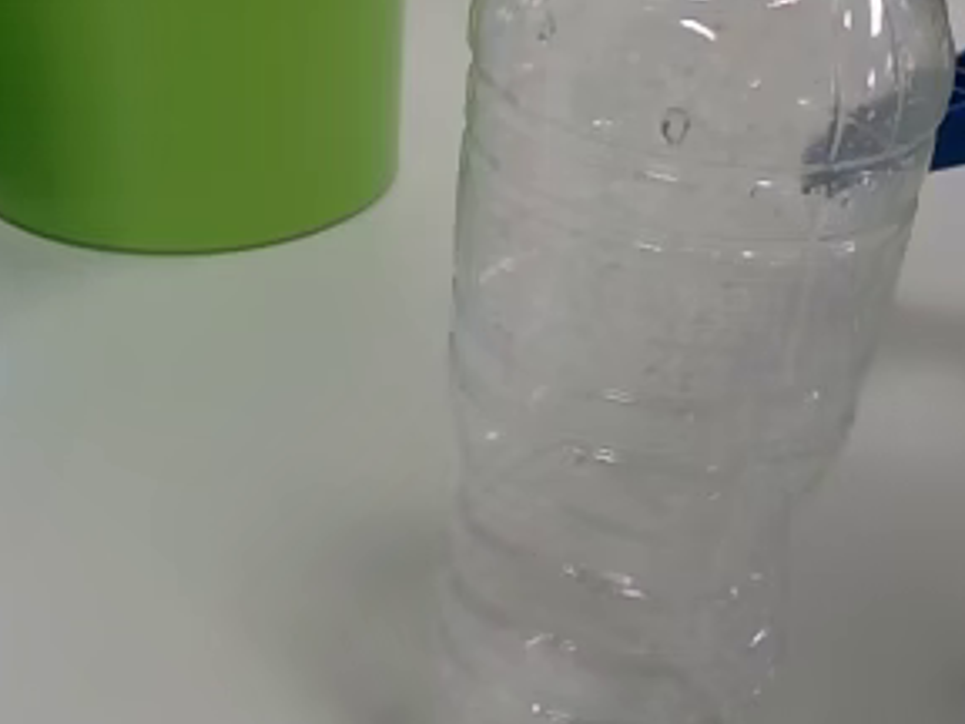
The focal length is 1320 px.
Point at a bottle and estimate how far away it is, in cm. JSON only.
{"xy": [705, 105], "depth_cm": 15.6}
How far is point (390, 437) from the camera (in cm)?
35.2
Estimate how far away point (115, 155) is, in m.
0.394
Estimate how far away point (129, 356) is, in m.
0.370
